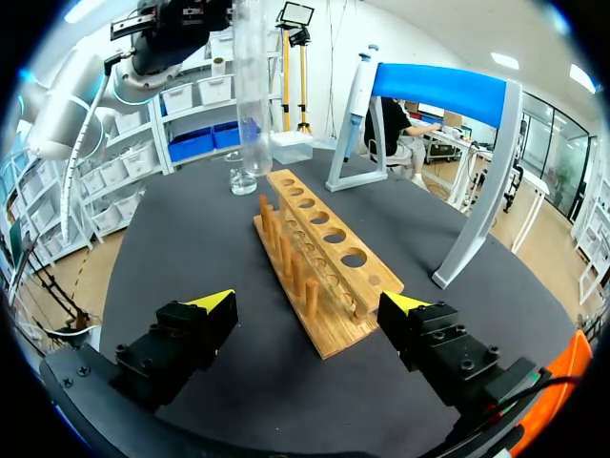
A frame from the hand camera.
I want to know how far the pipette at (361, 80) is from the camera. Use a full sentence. In camera coordinates, the pipette at (361, 80) has a depth of 0.265 meters.
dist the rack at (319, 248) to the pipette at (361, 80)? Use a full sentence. In the real scene, the rack at (319, 248) and the pipette at (361, 80) are separated by 0.285 meters, point to point.
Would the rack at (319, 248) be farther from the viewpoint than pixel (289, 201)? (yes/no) No.
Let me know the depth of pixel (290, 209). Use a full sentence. The camera sees pixel (290, 209) at a depth of 0.220 meters.
